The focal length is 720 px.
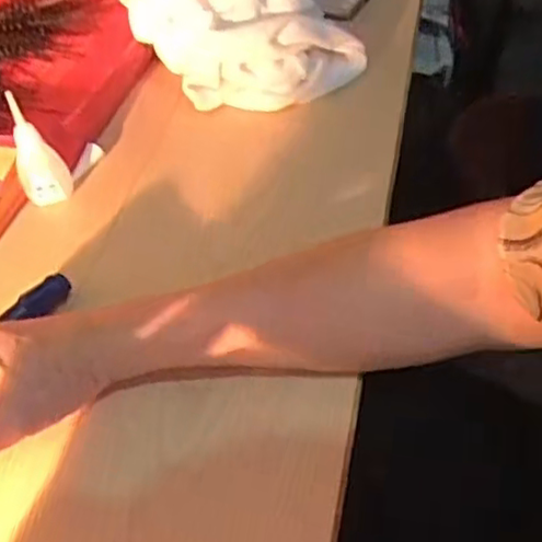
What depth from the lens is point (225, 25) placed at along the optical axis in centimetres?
55.2

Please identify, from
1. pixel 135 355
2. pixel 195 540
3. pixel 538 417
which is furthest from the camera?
pixel 538 417

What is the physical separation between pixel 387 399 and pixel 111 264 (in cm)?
24.8

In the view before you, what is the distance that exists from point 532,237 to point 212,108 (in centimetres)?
32.1

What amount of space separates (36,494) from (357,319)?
0.193 metres

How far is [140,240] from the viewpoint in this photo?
586 mm

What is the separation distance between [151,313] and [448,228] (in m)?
0.172

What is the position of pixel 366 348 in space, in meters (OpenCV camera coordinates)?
(0.053, 0.044, 0.401)

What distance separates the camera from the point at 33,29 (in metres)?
0.681

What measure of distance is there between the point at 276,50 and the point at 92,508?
0.371m

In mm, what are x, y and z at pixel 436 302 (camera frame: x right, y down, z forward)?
(89, 17, 386)

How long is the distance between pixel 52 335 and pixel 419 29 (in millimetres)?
933

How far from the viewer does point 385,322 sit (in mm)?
393

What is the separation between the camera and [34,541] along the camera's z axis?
0.360m

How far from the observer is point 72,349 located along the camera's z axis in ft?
1.272

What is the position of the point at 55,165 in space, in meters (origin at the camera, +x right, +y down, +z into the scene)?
(-0.158, -0.077, 0.527)

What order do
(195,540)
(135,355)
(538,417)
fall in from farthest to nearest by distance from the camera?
(538,417)
(135,355)
(195,540)

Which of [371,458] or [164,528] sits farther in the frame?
[371,458]

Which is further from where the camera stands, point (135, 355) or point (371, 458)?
point (371, 458)

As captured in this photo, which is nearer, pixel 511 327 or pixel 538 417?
pixel 511 327

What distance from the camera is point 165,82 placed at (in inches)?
24.18

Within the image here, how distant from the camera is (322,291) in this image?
39.4 centimetres

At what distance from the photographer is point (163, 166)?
606mm
